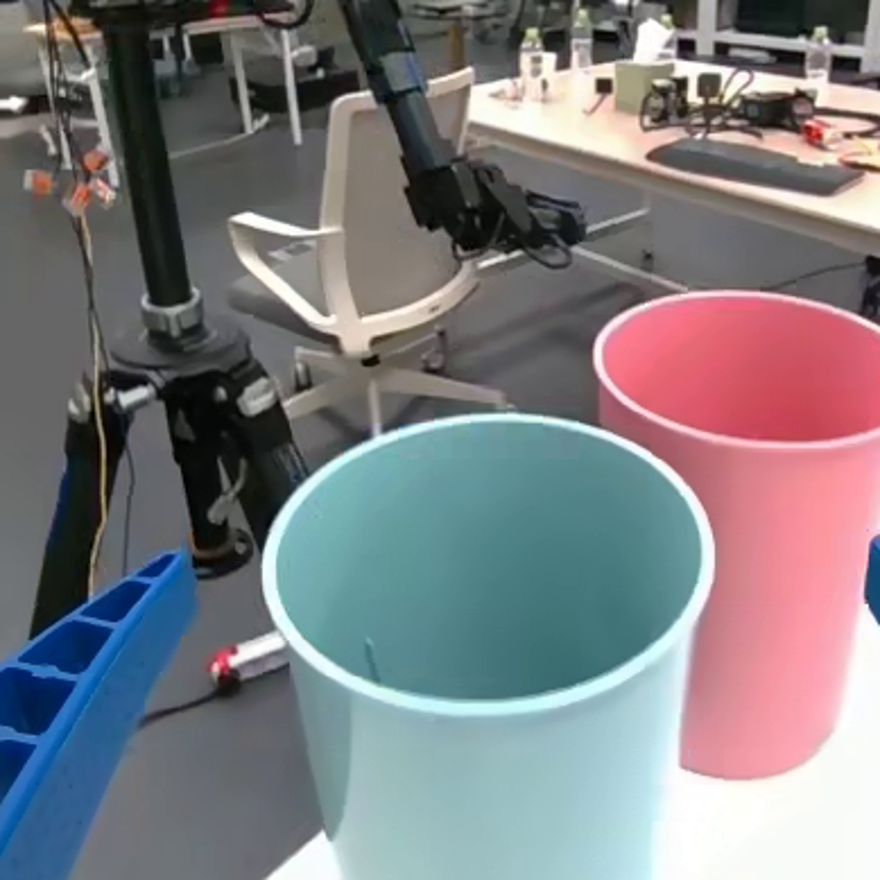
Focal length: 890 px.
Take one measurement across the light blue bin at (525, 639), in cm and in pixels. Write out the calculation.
True size ~ 13.1 cm
Edge pixels: (304, 727), (679, 727)
Size in pixels = 679 - 304 = 375 px
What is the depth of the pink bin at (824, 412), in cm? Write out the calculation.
True size ~ 24.7 cm
Edge pixels: (734, 293), (836, 720)
Size in pixels = sqrt((836 - 734)**2 + (720 - 293)**2) = 439 px
Distance = focal length * true size / size in pixels = 890 * 24.7 / 439 = 50.1 cm
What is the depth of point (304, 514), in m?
0.348
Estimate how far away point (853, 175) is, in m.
1.775
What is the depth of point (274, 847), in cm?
130.9
